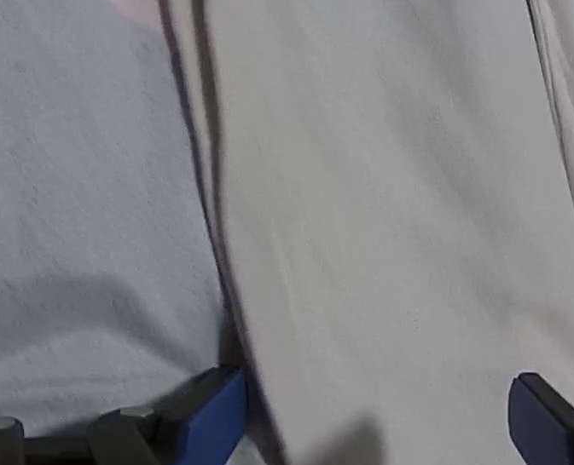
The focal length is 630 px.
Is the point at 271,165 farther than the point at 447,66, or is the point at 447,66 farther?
the point at 447,66

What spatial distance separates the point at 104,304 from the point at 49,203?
23 mm

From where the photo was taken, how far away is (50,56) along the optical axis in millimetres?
125

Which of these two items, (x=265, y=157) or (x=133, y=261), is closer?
(x=133, y=261)

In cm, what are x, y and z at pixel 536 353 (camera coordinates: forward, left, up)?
(25.3, -10.4, -5.2)

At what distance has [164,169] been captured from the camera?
0.470ft

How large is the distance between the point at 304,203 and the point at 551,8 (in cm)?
25.9

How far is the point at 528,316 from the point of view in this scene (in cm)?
25.0

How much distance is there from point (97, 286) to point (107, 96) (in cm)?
4.1

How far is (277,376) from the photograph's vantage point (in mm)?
154

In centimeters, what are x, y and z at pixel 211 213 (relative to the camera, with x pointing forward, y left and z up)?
(15.1, 1.8, 0.4)

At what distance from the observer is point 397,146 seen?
0.673 ft

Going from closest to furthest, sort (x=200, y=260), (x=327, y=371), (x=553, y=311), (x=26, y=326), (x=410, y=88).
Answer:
(x=26, y=326) < (x=200, y=260) < (x=327, y=371) < (x=410, y=88) < (x=553, y=311)

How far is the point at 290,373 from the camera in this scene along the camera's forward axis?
0.158 meters

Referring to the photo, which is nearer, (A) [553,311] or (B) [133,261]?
(B) [133,261]

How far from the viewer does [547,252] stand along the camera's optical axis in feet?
0.880

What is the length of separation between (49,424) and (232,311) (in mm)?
53

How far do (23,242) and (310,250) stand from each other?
7.8 centimetres

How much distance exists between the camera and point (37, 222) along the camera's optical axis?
0.121 meters

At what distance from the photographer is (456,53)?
0.792 feet

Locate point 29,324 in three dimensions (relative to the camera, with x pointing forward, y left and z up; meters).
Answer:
(0.116, 0.050, -0.017)

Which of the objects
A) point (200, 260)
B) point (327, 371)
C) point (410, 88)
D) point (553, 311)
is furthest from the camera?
point (553, 311)

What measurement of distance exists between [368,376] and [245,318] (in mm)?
48
